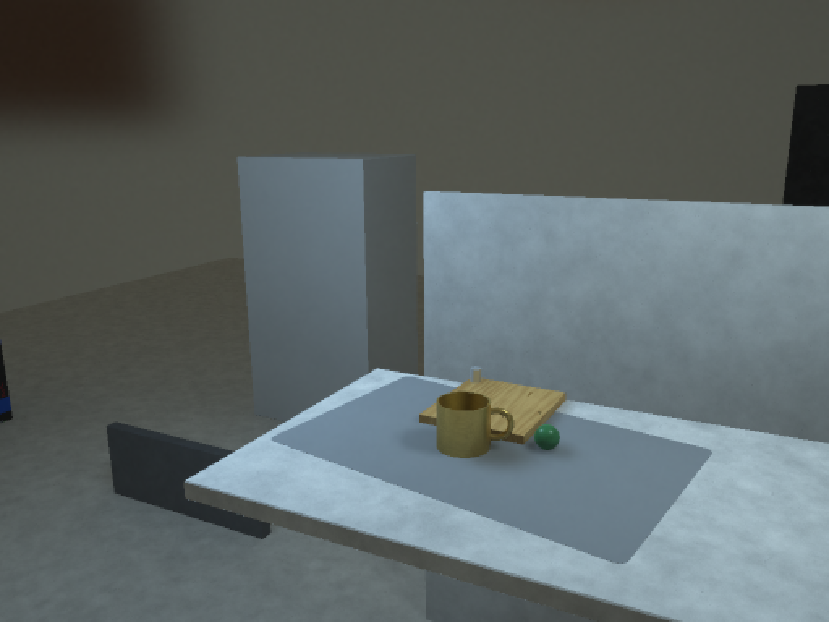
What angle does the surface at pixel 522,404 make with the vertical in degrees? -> 90
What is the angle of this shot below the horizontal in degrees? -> 15
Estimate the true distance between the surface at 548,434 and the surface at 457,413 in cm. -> 14.8
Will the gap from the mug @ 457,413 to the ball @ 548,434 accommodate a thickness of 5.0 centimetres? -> no
